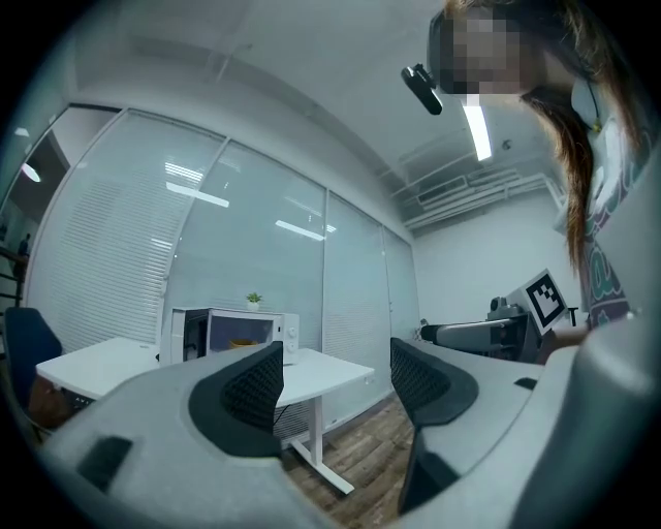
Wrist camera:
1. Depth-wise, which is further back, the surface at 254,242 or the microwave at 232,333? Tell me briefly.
The surface at 254,242, by depth.
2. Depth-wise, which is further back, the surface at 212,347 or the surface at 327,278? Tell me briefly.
The surface at 327,278, by depth.
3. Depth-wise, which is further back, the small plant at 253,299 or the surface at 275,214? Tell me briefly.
The surface at 275,214, by depth.
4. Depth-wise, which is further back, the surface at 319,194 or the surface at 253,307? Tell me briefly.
The surface at 319,194, by depth.
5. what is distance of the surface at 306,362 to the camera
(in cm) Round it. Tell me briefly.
Close to 74 cm.
